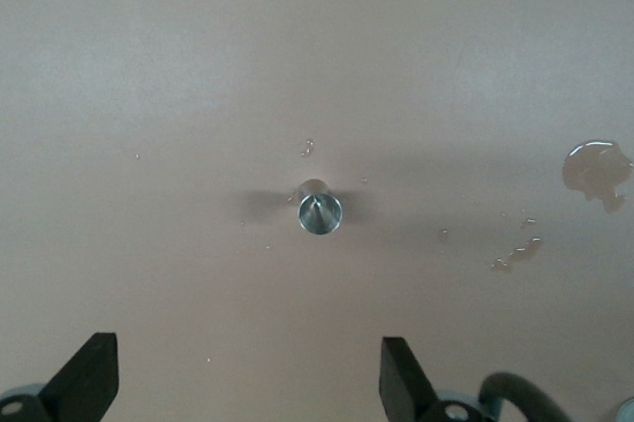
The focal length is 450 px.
Operator: how much further does the gripper need to advance to be level with the silver jigger
Use mm. Digits only.
Robot: 357
Operator: does the gripper need to shift right to line up with the silver jigger
Answer yes or no.
Robot: yes
Operator: How far vertically does the silver jigger sit from the gripper's forward line, in the gripper's own frame? Use mm. Digits only. Positive means up.
Robot: +8
